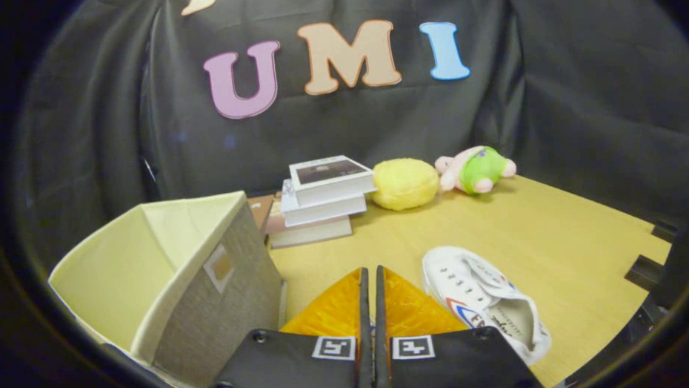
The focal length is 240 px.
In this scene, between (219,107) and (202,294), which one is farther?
(219,107)

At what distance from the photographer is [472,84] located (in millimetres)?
778

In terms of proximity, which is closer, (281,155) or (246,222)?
(246,222)

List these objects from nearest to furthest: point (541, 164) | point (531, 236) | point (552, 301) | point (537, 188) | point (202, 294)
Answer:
point (202, 294)
point (552, 301)
point (531, 236)
point (537, 188)
point (541, 164)

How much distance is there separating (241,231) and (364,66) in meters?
0.805

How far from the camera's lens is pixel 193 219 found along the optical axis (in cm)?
27.7

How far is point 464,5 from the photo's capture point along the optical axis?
0.653 metres

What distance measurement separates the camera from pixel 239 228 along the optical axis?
224 mm

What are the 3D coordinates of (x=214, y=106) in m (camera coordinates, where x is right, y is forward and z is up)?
(-0.514, 0.785, 0.368)

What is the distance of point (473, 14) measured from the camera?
66.8cm

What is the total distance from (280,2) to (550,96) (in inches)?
48.29

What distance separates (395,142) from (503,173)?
1.546 feet

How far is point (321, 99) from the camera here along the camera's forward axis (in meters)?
0.809

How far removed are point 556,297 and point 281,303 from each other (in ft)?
1.156

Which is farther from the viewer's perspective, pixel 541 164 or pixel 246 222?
pixel 541 164

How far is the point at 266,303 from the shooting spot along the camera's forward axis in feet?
0.766

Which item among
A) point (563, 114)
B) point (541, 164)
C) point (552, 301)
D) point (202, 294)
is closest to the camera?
point (202, 294)

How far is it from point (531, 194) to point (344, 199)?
446 millimetres

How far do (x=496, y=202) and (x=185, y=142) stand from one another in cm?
107.9

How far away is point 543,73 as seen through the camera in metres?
0.662

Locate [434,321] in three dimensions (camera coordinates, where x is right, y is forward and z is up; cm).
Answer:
(3.5, 8.4, -6.3)

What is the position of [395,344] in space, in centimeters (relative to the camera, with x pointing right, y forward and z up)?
(1.5, 6.7, -6.0)

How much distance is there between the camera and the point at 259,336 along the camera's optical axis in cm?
7.1
